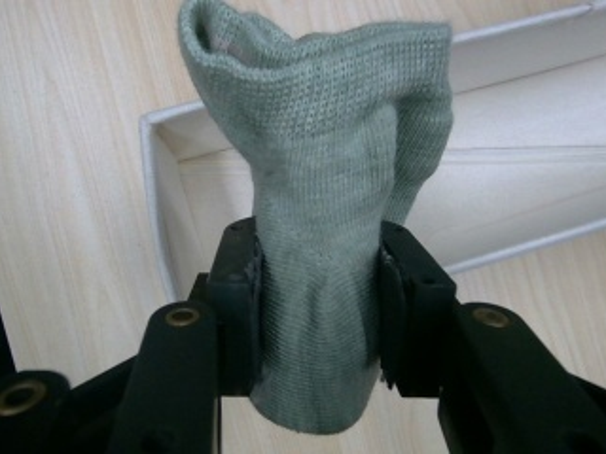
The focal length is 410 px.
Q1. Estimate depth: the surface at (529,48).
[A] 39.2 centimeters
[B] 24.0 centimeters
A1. [B] 24.0 centimeters

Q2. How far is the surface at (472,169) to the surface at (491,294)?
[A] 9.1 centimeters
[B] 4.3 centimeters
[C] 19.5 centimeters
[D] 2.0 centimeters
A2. [A] 9.1 centimeters

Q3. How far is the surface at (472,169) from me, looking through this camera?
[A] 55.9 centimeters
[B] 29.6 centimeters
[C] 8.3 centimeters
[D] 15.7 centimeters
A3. [B] 29.6 centimeters

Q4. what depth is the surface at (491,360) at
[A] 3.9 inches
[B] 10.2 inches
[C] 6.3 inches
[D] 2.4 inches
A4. [D] 2.4 inches

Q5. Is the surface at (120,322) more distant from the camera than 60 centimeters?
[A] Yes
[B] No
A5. [B] No

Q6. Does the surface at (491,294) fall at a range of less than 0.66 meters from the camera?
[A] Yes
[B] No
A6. [A] Yes

